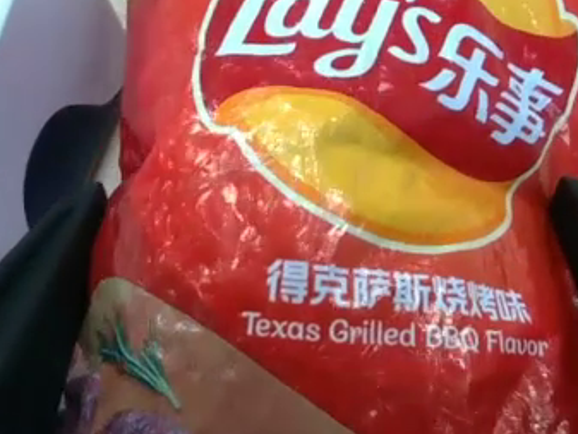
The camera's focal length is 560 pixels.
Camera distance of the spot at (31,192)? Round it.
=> 14 centimeters
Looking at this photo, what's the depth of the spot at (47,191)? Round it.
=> 14 centimeters
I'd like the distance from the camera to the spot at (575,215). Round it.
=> 10 centimeters
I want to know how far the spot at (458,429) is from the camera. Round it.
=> 9 centimeters
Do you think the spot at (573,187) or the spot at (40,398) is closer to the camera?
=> the spot at (40,398)
